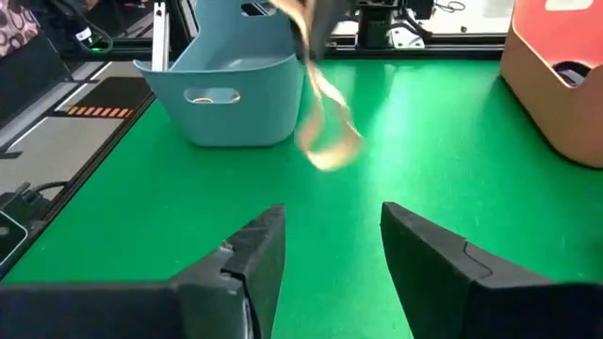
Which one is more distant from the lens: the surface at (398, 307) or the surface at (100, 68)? The surface at (100, 68)
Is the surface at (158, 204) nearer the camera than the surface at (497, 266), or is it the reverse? The surface at (497, 266)
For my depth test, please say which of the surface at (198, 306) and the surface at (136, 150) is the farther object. The surface at (136, 150)
